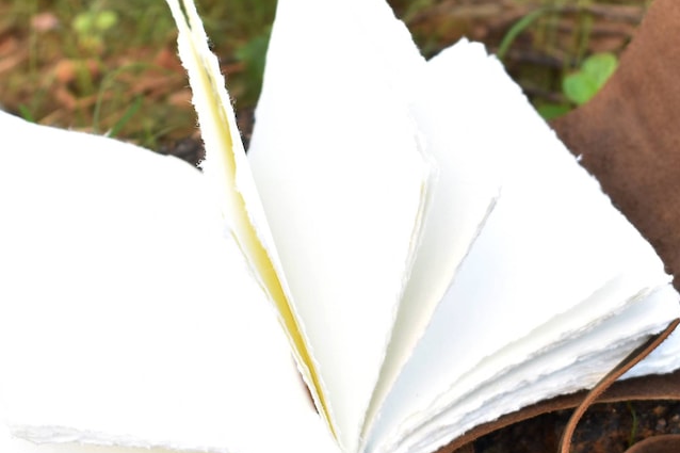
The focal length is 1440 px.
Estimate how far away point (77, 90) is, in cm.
77.4
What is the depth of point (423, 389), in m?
0.436
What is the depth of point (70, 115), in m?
0.746
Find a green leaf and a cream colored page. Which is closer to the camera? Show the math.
Green leaf: pixel (589, 78), depth ≈ 65.3 cm
Cream colored page: pixel (343, 173), depth ≈ 44.0 cm
Depths: 44.0 < 65.3
Closer: cream colored page
